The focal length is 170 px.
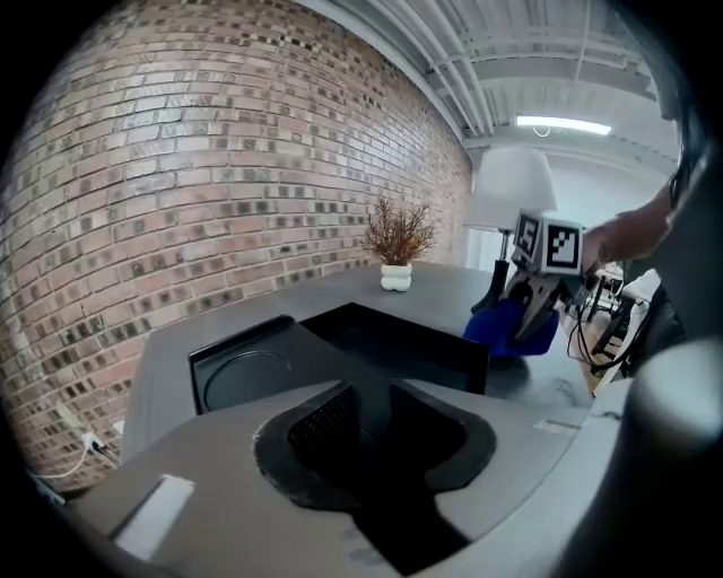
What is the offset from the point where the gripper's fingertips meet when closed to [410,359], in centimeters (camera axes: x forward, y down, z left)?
(13.6, 5.1, -5.9)

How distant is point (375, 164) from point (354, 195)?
0.926 feet

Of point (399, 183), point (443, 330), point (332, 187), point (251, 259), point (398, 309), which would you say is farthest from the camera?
point (399, 183)

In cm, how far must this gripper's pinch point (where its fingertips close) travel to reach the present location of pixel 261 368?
11.0

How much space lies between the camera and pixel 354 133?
0.711 metres

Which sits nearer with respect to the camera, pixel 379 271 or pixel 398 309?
pixel 398 309

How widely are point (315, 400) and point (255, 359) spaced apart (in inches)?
4.33

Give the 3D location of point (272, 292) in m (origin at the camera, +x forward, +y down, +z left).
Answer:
(0.522, 0.005, 0.309)

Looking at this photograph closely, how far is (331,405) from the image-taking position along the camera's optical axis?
8.1 cm

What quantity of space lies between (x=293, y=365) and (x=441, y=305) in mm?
381

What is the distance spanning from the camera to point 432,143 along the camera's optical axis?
1.298 metres

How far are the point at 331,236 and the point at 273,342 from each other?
0.707 metres

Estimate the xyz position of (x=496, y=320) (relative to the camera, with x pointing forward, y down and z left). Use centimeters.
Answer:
(21.1, 4.2, -18.9)

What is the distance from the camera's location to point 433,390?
0.086 m

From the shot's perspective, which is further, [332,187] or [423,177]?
[423,177]

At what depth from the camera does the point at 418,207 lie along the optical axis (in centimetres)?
132.9

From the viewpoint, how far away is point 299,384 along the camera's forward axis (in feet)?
0.434

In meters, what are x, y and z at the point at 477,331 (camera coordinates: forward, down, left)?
(0.227, 0.060, -0.166)

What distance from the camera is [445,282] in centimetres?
59.3

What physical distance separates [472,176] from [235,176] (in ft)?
12.102

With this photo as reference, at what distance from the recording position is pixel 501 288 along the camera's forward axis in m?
0.316

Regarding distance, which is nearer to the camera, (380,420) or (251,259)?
(380,420)

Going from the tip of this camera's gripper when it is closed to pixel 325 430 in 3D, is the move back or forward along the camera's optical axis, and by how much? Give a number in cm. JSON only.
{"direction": "back", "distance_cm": 3.5}

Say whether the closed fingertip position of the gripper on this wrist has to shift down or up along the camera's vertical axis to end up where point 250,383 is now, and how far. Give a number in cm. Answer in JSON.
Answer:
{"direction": "down", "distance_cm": 2.6}

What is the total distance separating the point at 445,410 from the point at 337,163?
0.944m

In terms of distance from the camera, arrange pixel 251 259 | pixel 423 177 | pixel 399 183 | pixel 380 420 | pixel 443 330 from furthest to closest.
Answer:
pixel 423 177 → pixel 399 183 → pixel 251 259 → pixel 443 330 → pixel 380 420

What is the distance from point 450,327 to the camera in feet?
1.055
